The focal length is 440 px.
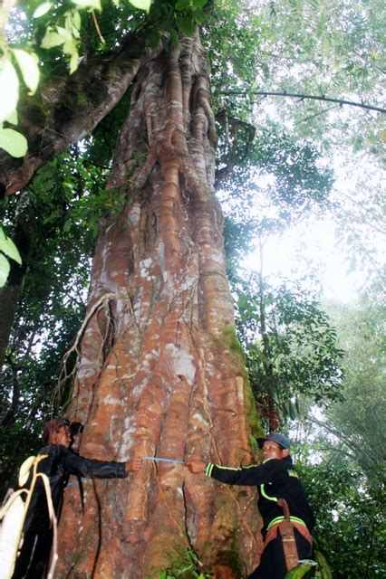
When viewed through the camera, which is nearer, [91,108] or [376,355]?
[91,108]

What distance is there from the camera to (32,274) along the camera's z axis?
25.9 feet

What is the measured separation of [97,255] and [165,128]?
1.76 metres

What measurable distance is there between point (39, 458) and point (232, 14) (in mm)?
9816

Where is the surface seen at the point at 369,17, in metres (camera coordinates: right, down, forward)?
(4.58, -7.08, 11.55)

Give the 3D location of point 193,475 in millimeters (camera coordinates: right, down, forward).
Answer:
(3, 1204, 2873)

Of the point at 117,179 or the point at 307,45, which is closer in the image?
the point at 117,179

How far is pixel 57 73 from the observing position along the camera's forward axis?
3678 mm

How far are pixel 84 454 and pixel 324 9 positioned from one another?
42.9 ft

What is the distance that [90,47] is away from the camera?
420 cm

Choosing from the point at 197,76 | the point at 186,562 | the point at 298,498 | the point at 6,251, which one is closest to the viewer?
the point at 6,251

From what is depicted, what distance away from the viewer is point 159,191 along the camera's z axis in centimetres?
470

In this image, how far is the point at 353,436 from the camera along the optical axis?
1742 centimetres

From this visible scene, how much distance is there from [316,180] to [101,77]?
19.0 ft

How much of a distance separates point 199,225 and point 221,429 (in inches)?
79.6

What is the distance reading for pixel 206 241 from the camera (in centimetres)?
420

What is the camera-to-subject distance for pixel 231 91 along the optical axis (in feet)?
29.9

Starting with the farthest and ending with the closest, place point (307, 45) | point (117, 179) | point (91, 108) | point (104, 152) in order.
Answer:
point (307, 45) → point (104, 152) → point (117, 179) → point (91, 108)

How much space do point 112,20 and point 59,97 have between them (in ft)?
12.3

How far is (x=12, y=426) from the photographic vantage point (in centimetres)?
831

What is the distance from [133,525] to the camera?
263 centimetres

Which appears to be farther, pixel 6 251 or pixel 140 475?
pixel 140 475

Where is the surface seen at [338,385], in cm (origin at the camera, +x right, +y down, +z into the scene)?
(258, 171, 789)
